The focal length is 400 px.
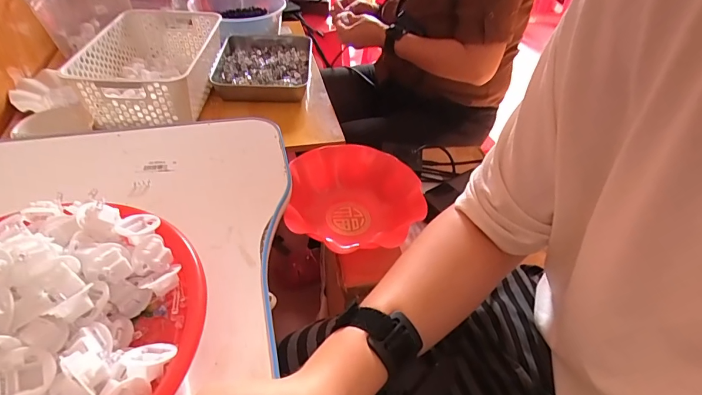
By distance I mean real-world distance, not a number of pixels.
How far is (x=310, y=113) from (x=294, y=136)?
0.327ft

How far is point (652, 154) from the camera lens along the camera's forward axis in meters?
0.214

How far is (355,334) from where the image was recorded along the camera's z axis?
0.278 m

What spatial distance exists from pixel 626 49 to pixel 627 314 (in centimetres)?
15.3

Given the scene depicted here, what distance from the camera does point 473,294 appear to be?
13.32 inches

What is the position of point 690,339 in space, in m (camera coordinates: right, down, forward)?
(0.176, 0.074, 0.209)

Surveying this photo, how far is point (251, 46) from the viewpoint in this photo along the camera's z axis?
1.063m

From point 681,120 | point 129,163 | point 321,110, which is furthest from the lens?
point 321,110

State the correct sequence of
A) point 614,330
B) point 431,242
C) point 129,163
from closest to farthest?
1. point 614,330
2. point 431,242
3. point 129,163

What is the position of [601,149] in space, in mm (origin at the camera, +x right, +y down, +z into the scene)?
(157, -30, 252)

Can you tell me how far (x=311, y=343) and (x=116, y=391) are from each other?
0.587 ft

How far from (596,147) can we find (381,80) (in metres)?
0.855

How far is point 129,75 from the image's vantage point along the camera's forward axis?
81.4cm

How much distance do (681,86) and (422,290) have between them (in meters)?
0.198

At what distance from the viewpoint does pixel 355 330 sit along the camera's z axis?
11.06 inches

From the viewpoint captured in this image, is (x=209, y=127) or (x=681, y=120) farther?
(x=209, y=127)

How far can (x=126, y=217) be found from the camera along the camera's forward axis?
34.0 centimetres

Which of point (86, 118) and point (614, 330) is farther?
point (86, 118)

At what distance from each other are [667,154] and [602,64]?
0.203 ft

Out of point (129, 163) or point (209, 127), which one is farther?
point (209, 127)

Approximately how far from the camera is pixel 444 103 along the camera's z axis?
1007 millimetres

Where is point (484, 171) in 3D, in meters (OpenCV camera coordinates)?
(0.114, -0.022, 0.344)

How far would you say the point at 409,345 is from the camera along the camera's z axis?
279 mm
